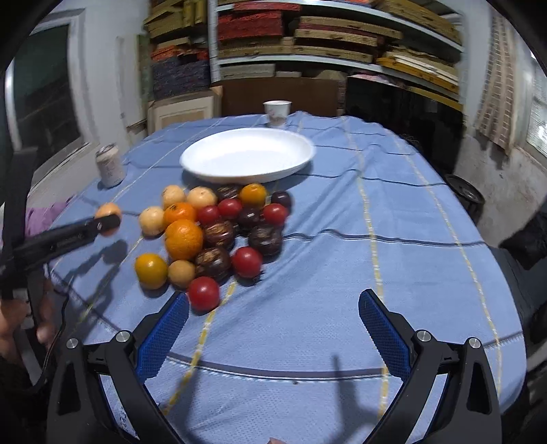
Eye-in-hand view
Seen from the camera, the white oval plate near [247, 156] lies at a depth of 410 mm.
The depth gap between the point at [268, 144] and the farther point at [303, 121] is 204 mm.
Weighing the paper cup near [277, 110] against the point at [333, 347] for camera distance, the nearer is the point at [333, 347].
